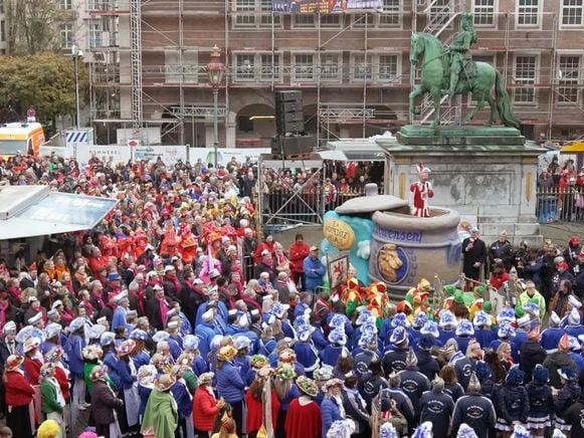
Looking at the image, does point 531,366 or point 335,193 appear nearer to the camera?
point 531,366

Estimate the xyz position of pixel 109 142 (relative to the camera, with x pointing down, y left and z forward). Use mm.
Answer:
(-3615, 8597, 49309)

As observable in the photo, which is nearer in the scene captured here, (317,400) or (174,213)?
(317,400)

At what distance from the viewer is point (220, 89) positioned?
1877 inches

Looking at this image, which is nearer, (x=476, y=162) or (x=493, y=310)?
(x=493, y=310)

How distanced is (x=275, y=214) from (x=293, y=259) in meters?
7.40

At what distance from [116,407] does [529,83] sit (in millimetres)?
37346

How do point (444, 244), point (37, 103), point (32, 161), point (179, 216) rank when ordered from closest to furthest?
1. point (444, 244)
2. point (179, 216)
3. point (32, 161)
4. point (37, 103)

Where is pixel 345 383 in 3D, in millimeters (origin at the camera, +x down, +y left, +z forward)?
(1756, -569, 11278)

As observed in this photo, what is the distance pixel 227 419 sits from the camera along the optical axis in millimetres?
10346

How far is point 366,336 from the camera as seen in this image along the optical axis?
1239 centimetres

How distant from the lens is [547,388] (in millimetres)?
11567

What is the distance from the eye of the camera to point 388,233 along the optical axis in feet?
62.5

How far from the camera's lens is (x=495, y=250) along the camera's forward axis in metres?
19.9

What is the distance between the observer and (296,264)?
19.3 meters

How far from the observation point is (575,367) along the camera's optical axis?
39.5ft

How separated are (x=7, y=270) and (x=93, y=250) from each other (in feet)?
6.00

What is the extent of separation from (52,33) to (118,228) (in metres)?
51.0

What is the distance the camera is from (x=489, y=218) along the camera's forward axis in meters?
24.3

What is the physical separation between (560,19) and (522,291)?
32.6 metres

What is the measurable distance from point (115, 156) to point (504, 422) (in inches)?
1004

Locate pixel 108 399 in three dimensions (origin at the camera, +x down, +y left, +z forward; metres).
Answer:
(2.03, 2.07, 11.82)

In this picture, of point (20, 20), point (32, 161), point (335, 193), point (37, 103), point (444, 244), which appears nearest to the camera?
point (444, 244)
